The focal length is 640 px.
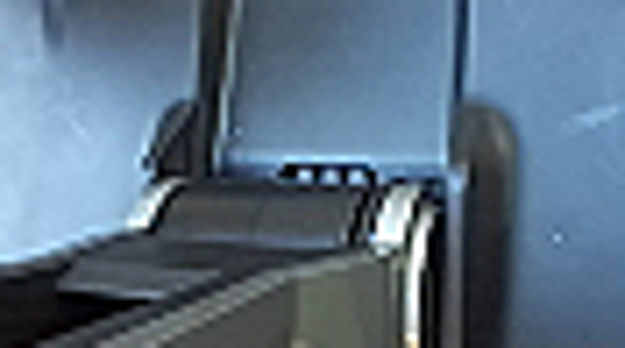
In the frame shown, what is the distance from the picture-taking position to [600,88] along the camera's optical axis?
1.201 feet

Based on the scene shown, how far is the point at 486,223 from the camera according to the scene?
0.374 meters

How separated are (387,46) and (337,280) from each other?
22.7 centimetres

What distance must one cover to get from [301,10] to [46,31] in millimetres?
209

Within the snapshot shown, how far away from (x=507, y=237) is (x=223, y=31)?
0.265 metres

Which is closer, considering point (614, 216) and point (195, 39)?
point (614, 216)

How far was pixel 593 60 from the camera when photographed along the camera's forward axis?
1.211 feet

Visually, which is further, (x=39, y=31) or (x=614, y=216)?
(x=39, y=31)

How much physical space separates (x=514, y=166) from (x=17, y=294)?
26.8 cm

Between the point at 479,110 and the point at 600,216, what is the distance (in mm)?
95

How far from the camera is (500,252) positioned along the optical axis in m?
0.370

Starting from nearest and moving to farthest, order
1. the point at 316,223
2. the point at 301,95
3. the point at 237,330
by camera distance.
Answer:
the point at 237,330, the point at 316,223, the point at 301,95

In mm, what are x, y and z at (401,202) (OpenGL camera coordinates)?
(47, -15, -333)

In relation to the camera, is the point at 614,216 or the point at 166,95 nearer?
the point at 614,216

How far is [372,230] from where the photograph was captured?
32.5 cm

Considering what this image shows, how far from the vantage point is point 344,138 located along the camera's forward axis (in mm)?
457

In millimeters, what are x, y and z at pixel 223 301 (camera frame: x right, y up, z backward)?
(-29, -42, -212)

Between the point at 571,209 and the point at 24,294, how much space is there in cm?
28.3

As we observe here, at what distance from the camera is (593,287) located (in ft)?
1.157

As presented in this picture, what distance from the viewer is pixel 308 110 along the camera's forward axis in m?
0.471

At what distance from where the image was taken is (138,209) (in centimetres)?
39.6

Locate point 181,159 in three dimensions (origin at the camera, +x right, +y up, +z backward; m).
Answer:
(-0.095, 0.010, -0.478)

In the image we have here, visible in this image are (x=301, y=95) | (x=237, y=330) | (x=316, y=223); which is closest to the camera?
(x=237, y=330)
